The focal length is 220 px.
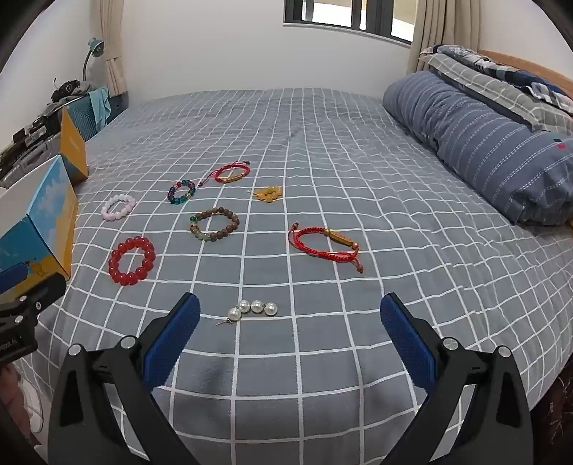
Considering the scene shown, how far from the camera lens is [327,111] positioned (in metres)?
0.822

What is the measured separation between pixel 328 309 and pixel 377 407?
0.338 feet

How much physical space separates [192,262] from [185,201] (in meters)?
0.131

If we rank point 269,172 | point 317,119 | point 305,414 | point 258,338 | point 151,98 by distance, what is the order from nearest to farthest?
point 305,414 → point 258,338 → point 269,172 → point 317,119 → point 151,98

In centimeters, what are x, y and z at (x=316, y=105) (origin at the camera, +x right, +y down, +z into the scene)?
(12.3, -54.6, 84.0)

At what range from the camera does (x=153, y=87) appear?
0.931 m

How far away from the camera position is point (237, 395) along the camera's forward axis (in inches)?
5.20

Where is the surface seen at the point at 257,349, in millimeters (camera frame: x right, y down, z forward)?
(-24, 96, 165)

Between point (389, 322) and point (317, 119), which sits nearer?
point (389, 322)

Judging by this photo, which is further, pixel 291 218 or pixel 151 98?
pixel 151 98

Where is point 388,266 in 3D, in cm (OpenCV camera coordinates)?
(11.7, 3.9, 23.7)

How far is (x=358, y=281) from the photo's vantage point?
22.2 centimetres

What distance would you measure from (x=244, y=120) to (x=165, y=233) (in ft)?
1.929

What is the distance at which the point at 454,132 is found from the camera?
1.405ft

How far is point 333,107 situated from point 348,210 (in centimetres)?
74.1

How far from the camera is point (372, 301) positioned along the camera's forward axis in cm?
20.6

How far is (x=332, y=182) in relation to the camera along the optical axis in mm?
376

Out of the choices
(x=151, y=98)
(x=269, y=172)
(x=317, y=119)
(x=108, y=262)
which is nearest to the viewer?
(x=108, y=262)

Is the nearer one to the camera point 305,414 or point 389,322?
point 389,322

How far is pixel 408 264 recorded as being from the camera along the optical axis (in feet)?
0.785

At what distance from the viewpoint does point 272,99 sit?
87.4 cm

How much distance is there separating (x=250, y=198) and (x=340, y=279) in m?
0.178

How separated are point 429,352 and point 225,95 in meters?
1.175
